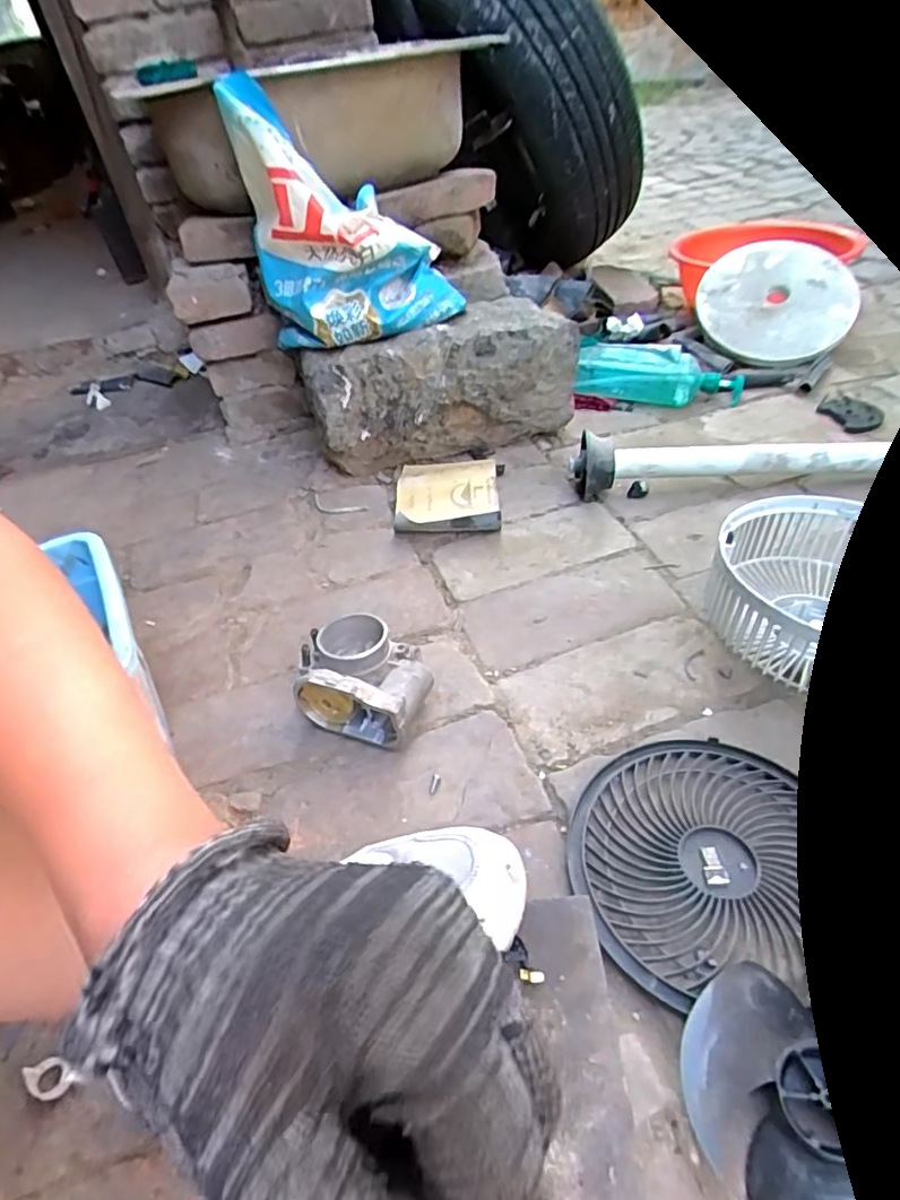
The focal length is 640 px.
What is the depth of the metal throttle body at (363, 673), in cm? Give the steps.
Opposite edges: (300, 648), (422, 709)
True size ≈ 12.8 cm
Size in pixels = √((422 − 300)² + (709 − 648)²) = 136 px
Depth = focal length × true size / size in pixels = 640 × 12.8 / 136 = 60.2 cm
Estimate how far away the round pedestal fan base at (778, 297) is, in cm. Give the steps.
Opposite edges: (694, 304), (861, 304)
True size ≈ 27.7 cm
Size in pixels = 861 − 694 = 167 px
Depth = focal length × true size / size in pixels = 640 × 27.7 / 167 = 106.2 cm
